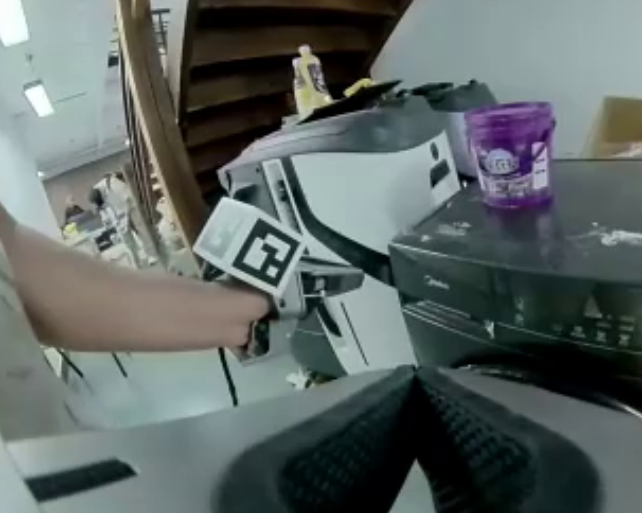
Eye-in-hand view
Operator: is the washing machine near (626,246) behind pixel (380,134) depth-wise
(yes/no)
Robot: no
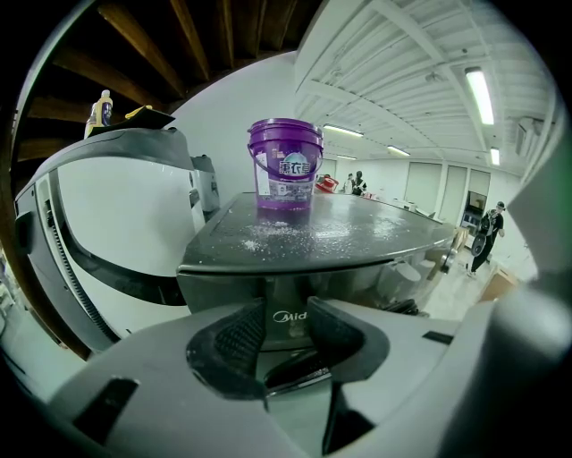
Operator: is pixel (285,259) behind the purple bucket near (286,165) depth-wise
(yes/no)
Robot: no
